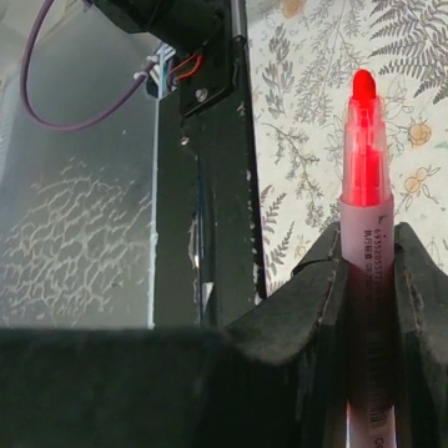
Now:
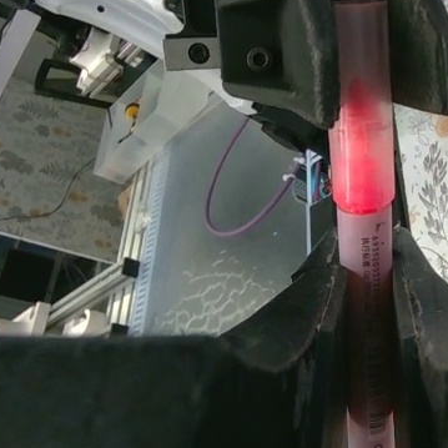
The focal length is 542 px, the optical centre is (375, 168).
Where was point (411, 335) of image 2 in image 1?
on the gripper
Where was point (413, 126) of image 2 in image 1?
[262, 11]
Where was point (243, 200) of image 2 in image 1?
[95, 105]
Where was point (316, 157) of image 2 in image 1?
[170, 53]
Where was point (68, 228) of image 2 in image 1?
out of view
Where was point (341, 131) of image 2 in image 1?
moved
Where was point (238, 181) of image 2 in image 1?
[91, 87]
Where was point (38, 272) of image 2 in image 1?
out of view
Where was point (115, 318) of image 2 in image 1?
out of view
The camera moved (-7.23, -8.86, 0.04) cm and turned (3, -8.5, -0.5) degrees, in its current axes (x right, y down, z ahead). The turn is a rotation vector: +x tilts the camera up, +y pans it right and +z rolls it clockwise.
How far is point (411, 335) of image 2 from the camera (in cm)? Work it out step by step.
In image 1: it moves with the camera, so can't triangulate
Depth by eye: about 7.6 cm
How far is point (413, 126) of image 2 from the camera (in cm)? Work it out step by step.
In image 1: (262, 11)
Lens distortion: small
Corrected for the turn = (262, 11) rotated by (-3, 8.5, 0.5) degrees = (346, 43)
Shift in y = 43 - 126 = -83 px
Pixels from centre = 43 - 168 = -125 px
Depth = (focal length * move down - pixels from centre * move ahead) / shift = (542 * (-8.86) - (-125) * 0.04) / (-83) = (-4802.12 - (-5)) / (-83) = -4797.12 / (-83) = 57.8 cm
